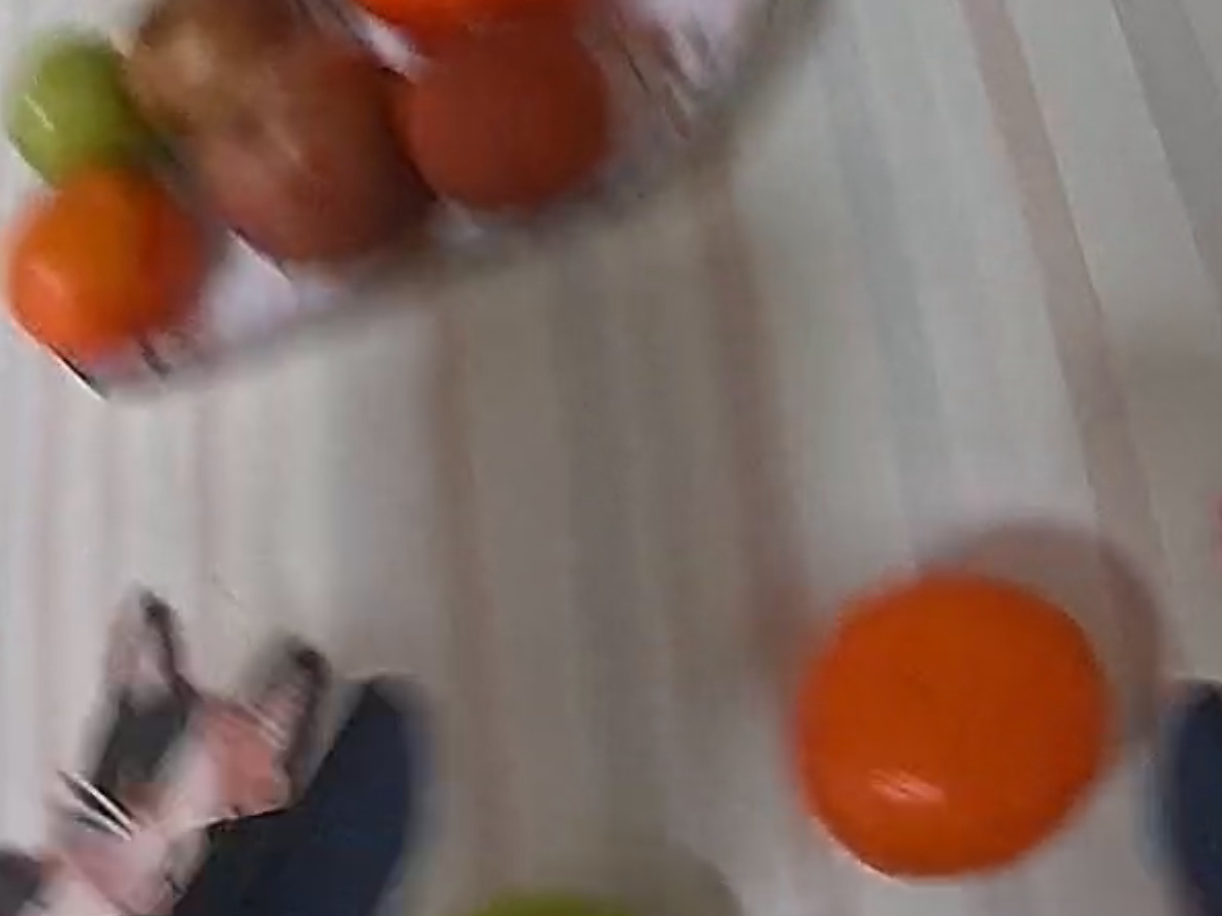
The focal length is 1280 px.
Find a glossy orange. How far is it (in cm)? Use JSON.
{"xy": [951, 713], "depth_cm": 22.9}
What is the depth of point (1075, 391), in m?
0.288
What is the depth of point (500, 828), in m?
0.298
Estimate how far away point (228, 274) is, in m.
0.379
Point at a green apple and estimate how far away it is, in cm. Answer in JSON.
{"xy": [72, 109], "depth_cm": 35.6}
